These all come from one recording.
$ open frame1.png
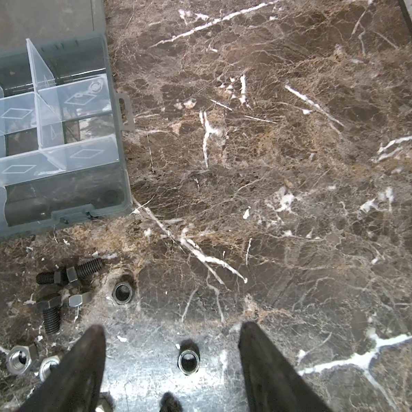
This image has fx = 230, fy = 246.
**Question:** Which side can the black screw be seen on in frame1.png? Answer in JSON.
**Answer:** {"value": "left"}

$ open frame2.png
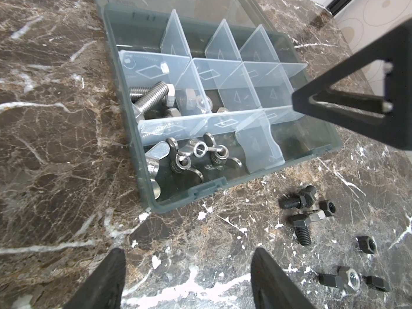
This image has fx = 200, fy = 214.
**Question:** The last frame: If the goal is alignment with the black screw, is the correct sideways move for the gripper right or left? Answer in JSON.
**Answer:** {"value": "right"}

